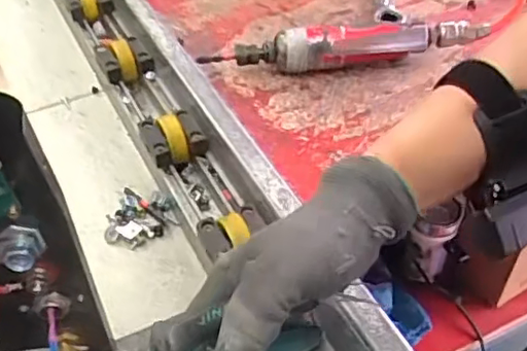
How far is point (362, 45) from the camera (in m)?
0.57
